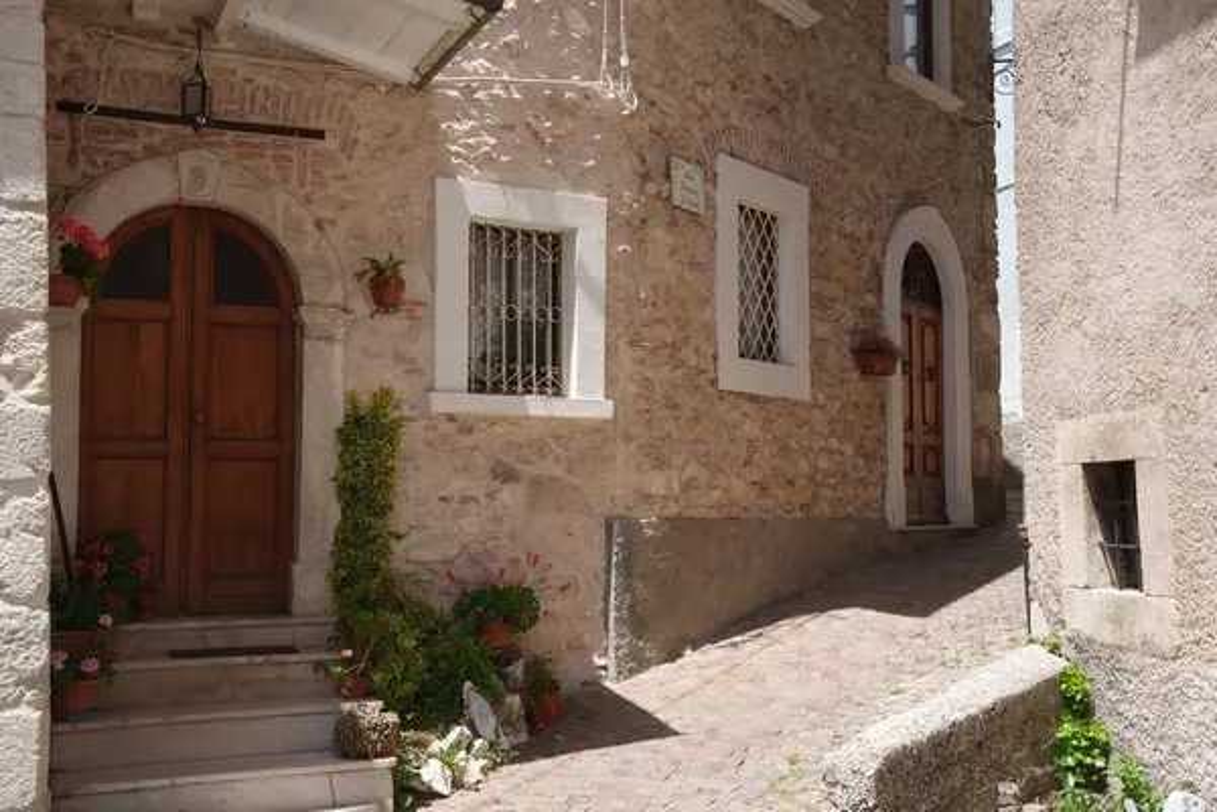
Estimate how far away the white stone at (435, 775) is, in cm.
705.5
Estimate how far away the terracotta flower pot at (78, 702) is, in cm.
669.5
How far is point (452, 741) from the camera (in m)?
7.328
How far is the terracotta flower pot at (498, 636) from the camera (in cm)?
797.7
